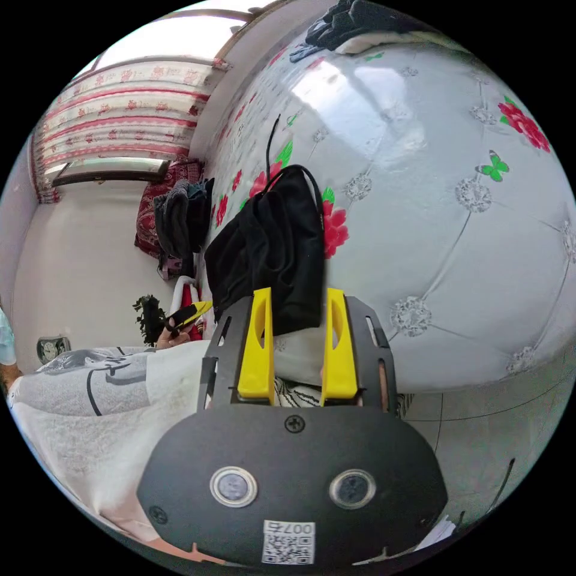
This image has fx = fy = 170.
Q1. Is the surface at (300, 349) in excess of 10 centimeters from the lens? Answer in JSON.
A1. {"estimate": true}

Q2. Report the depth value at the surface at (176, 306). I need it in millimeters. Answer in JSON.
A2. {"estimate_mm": 853}

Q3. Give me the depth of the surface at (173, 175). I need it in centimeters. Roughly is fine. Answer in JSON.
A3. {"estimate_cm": 129}

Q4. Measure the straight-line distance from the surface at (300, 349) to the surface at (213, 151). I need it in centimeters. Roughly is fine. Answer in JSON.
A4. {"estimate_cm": 182}

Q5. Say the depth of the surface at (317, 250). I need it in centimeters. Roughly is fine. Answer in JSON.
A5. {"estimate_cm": 19}

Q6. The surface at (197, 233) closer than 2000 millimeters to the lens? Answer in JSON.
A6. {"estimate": true}

